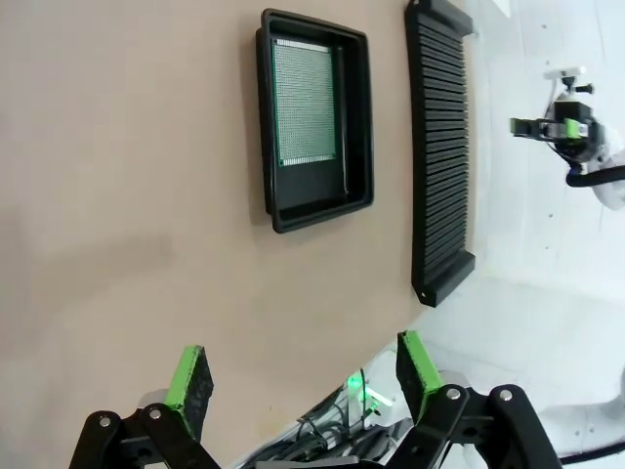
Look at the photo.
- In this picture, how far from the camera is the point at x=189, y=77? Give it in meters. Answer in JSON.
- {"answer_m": 0.235}
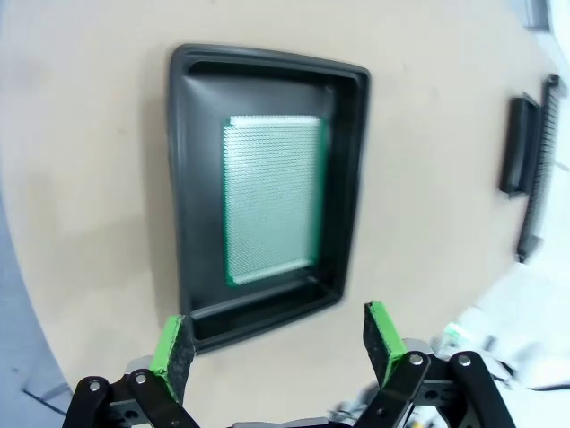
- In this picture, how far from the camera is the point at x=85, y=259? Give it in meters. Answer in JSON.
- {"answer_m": 0.167}
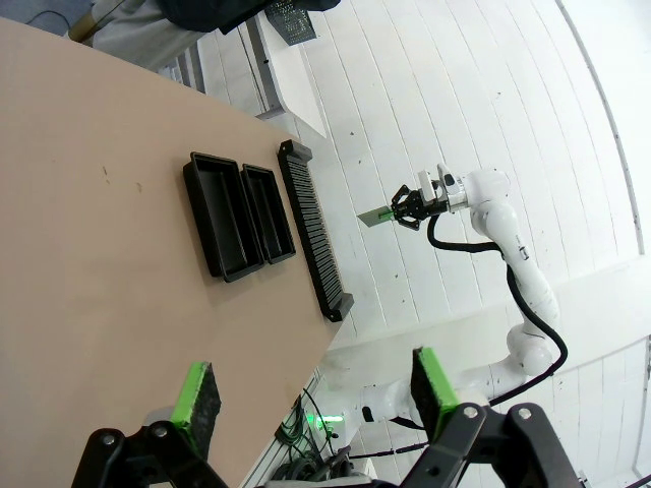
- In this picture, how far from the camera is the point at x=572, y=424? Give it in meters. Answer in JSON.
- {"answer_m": 1.760}
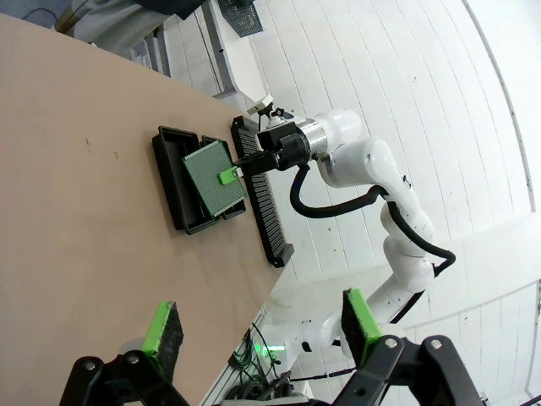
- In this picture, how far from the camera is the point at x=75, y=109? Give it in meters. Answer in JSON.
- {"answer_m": 0.330}
